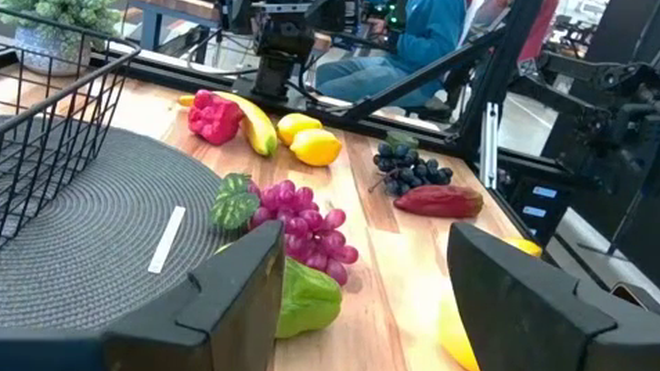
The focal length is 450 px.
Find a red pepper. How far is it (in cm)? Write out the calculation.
Position in the image: (215, 112)
Opposite edges: (189, 108), (237, 129)
Span in pixels = √((237 - 189)² + (129 - 108)²) = 52 px
Actual span ≈ 6.7 cm
Depth = focal length × actual span / span in pixels = 450 × 6.7 / 52 = 58.0 cm
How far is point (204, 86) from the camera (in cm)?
73.2
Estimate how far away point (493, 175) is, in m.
0.736
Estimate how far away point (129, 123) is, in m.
0.564
